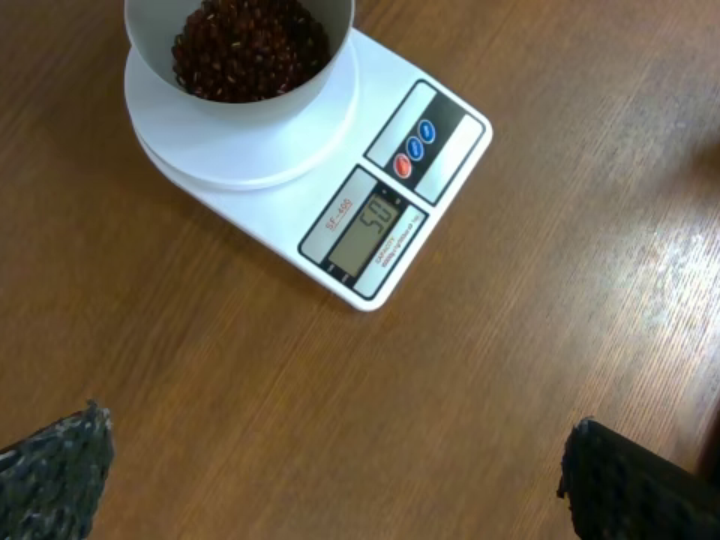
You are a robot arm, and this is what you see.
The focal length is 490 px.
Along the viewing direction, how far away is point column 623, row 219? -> 33.3 cm.
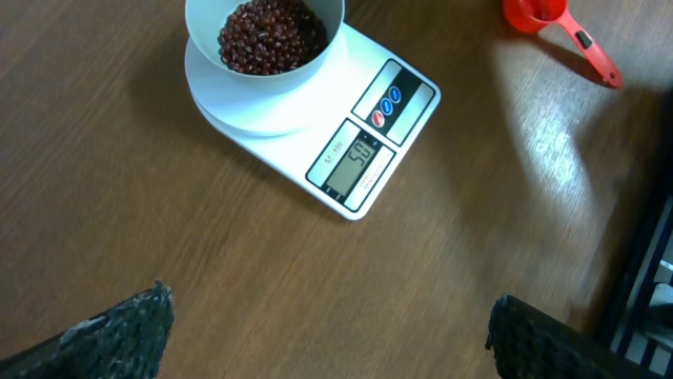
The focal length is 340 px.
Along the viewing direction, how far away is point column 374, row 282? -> 30.0 cm.
